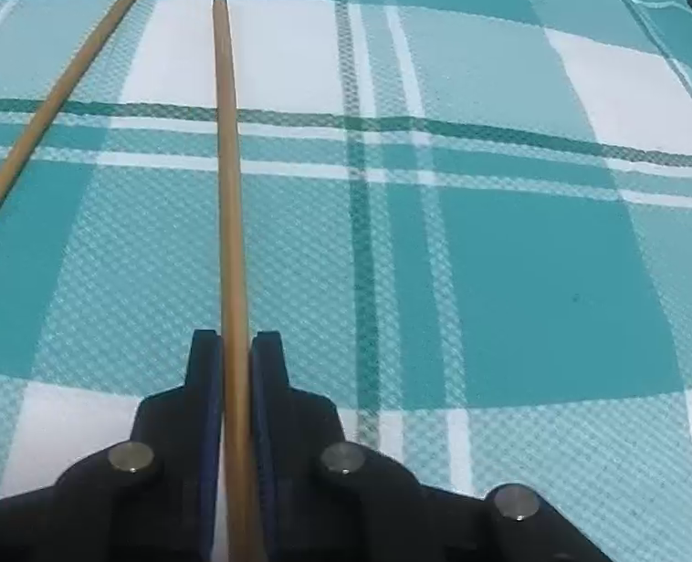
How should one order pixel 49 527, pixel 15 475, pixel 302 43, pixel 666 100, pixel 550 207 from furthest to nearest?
pixel 666 100 > pixel 302 43 > pixel 550 207 > pixel 15 475 > pixel 49 527

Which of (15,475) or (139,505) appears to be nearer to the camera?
(139,505)

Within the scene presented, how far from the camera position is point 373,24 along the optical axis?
0.211m

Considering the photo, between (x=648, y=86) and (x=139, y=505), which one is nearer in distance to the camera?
(x=139, y=505)

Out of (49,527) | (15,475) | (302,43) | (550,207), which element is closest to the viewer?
(49,527)

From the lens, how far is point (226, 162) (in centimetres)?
15.6

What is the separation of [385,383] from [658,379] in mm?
82

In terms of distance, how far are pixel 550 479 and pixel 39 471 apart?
115mm

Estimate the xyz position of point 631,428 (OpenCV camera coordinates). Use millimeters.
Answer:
(77, 41, 132)

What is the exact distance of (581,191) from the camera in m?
0.177

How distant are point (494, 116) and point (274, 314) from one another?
111 millimetres

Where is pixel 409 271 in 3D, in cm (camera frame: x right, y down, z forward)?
(1.7, -0.2, 14.9)

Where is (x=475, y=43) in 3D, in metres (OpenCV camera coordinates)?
(0.057, -0.095, 0.214)

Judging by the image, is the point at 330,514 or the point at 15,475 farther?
the point at 15,475

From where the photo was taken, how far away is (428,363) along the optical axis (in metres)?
0.135

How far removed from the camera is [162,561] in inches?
2.48

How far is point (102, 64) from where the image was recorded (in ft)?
0.570

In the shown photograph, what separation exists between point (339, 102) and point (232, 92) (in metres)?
0.036

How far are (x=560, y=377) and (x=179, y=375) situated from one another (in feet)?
0.310

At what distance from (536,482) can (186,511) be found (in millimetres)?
87

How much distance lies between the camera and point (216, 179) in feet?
0.506

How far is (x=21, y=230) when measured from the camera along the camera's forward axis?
0.435 ft

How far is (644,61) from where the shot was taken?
0.235 metres
